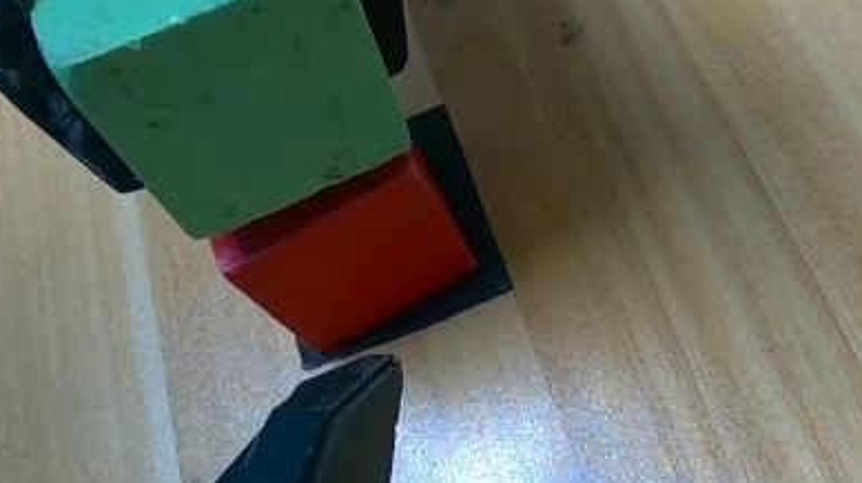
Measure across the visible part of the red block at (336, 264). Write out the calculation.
Physical span ≈ 4.1 cm
Endpoints: (255, 302), (450, 212)
Span in the image = √((450 − 255)² + (302 − 212)²) = 215 px
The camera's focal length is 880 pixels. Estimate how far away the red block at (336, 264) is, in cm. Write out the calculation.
Depth = focal length × physical span / span in the image = 880 × 4.1 / 215 = 16.8 cm
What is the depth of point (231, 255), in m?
0.156
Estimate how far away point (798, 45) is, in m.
0.198
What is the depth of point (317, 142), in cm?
13.7
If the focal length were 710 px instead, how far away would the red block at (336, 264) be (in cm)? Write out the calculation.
Depth = focal length × physical span / span in the image = 710 × 4.1 / 215 = 13.5 cm
